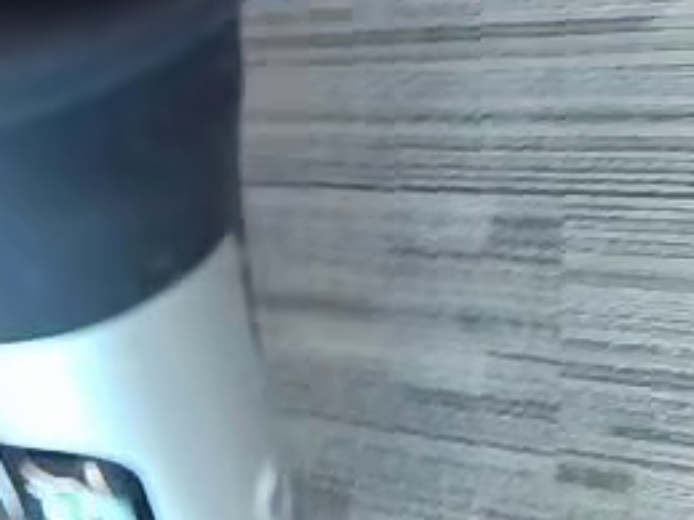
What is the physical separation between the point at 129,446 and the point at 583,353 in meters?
0.568

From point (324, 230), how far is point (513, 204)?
15.2cm

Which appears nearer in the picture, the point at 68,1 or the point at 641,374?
the point at 68,1

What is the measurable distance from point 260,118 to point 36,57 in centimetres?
65.1

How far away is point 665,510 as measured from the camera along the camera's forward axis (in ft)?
1.915

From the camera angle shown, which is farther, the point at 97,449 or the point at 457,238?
the point at 457,238

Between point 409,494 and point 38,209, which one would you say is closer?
point 38,209

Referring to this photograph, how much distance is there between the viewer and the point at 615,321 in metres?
0.591

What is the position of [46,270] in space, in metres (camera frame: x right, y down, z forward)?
(-0.019, 0.001, 0.051)

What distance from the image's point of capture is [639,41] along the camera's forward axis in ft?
1.894

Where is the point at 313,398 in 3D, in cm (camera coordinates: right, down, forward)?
(-2.9, 10.8, 67.0)

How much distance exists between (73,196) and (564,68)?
589mm

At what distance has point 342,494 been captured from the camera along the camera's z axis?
66.1 cm

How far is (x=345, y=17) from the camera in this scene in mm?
655

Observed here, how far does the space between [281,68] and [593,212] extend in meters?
0.276

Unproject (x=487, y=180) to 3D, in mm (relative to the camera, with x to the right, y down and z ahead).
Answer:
(104, -61, 617)

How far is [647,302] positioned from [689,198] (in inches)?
3.02

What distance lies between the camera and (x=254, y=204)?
0.687 metres

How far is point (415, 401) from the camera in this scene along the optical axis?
25.23 inches

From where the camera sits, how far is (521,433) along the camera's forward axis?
0.614 meters

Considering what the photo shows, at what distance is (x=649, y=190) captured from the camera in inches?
22.82
